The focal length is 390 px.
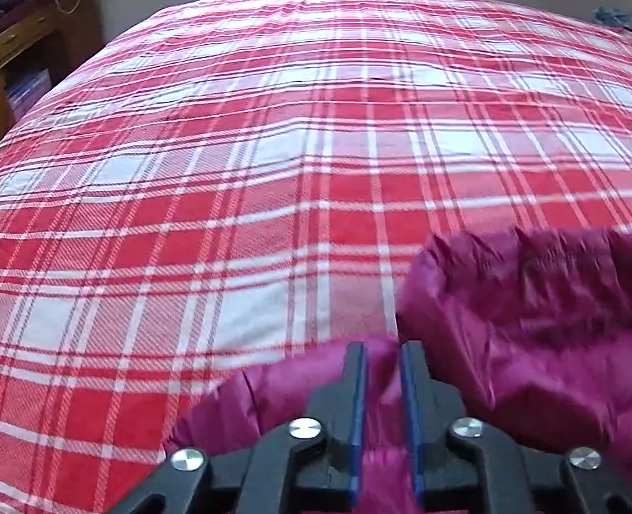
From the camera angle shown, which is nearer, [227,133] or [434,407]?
[434,407]

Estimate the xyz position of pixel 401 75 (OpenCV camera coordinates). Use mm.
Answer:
(96, -217, 417)

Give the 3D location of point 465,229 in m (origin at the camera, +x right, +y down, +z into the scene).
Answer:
(0.101, -0.019, 0.247)

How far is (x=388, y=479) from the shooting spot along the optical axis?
12.2cm

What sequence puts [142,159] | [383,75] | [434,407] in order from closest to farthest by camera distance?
[434,407] → [142,159] → [383,75]

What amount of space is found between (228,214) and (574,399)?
244mm

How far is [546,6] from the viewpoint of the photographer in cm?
128.2

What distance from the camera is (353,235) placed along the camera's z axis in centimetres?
24.9

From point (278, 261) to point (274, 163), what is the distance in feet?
0.342

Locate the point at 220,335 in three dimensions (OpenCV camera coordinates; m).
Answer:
(-0.055, 0.044, 0.213)

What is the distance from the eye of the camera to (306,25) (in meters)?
0.577

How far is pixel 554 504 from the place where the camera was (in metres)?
0.055

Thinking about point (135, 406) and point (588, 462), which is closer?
point (588, 462)

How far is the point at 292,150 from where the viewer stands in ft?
1.038

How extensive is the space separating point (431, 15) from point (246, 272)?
685 millimetres

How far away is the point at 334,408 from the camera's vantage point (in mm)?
88

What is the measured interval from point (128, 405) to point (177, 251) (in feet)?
0.363

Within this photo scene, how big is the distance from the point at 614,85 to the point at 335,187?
0.519 metres

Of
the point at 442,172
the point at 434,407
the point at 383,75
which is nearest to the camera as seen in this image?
the point at 434,407

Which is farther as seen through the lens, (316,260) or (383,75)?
(383,75)

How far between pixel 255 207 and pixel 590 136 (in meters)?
0.351

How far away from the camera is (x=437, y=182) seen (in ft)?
0.922

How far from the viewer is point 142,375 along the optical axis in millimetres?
200
